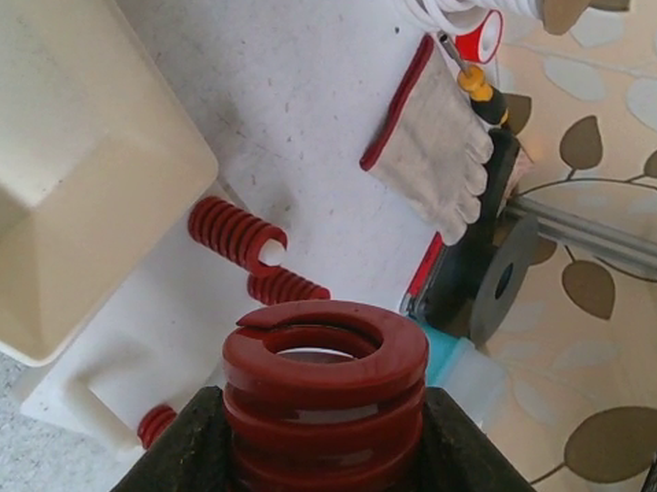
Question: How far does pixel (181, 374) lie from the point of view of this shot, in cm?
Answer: 35.6 cm.

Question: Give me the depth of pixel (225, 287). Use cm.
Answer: 36.2 cm.

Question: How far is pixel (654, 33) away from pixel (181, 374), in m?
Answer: 0.534 m.

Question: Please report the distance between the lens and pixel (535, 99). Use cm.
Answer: 67.4 cm.

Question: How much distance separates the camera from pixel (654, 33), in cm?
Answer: 51.4 cm.

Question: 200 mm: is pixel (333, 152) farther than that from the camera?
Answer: Yes.

